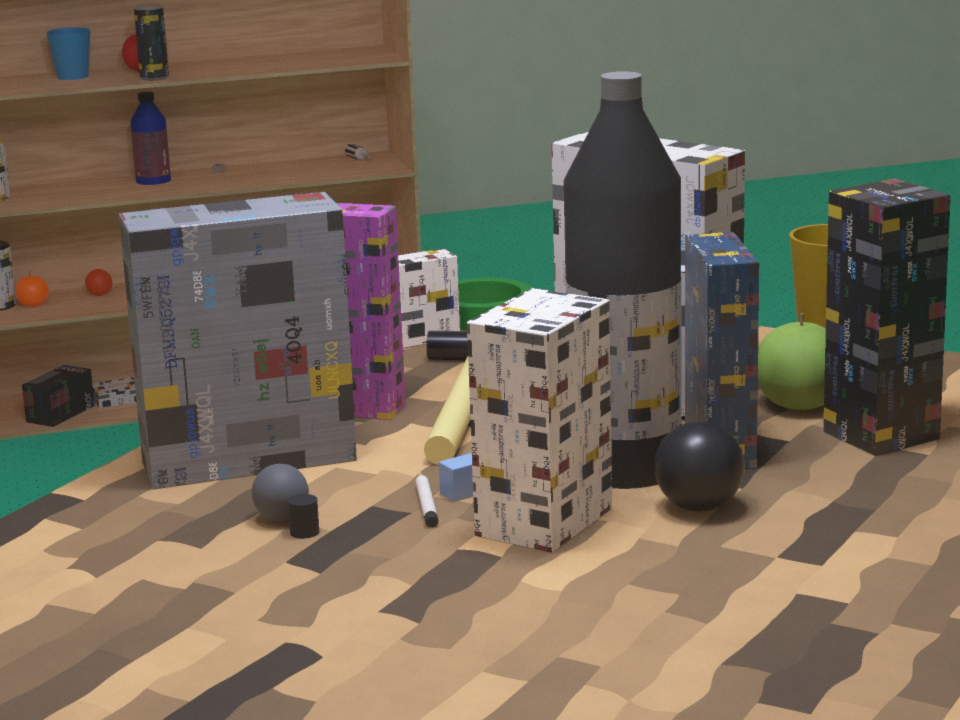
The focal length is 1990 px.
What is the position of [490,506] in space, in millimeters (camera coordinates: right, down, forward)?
(8, 106, 1435)

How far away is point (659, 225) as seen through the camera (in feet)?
4.81

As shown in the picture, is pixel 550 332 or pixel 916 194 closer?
pixel 550 332

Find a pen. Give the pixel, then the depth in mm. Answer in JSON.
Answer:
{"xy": [426, 501], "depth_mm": 1491}

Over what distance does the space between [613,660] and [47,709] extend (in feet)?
1.16

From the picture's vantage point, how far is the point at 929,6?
5.43 meters

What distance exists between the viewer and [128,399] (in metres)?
3.86

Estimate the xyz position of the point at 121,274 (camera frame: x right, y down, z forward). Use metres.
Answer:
(-0.703, -0.168, 3.903)

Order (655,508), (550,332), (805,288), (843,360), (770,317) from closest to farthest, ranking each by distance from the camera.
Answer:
(550,332) < (655,508) < (843,360) < (805,288) < (770,317)

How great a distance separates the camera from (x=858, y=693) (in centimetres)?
120.9

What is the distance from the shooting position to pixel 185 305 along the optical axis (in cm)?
151.9

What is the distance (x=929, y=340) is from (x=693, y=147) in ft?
0.89

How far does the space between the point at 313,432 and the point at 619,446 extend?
0.25 meters

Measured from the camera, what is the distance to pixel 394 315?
167.6 centimetres

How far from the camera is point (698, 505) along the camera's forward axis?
1.46 m

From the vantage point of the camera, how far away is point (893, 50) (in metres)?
5.44

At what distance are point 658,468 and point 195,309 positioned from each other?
37.3 centimetres

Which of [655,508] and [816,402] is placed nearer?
[655,508]
